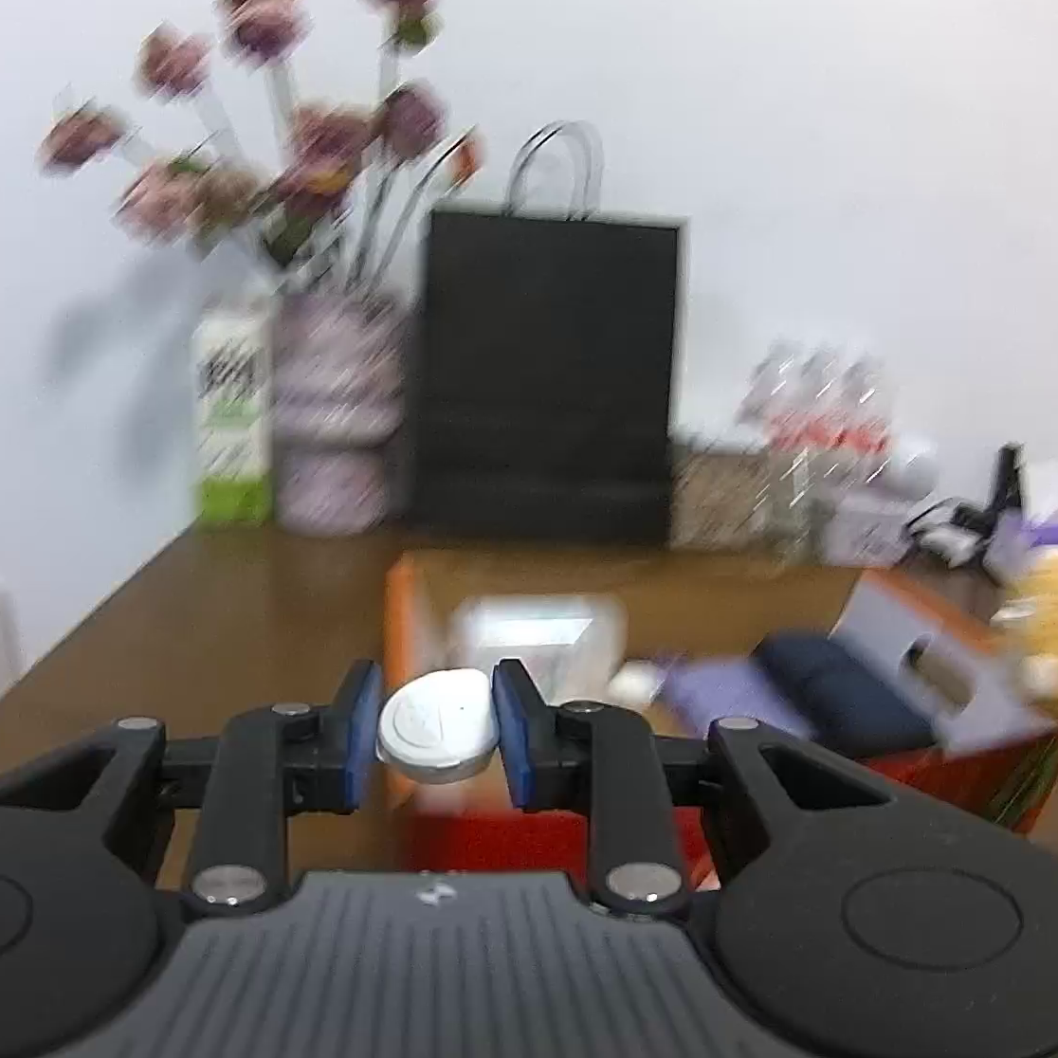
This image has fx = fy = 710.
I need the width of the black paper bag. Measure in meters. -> Maybe 0.250 m.
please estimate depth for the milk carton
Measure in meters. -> The camera is 0.703 m from the milk carton.
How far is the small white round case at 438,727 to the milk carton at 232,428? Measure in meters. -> The distance is about 0.619 m.
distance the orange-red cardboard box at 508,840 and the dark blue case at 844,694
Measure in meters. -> About 0.243 m apart.
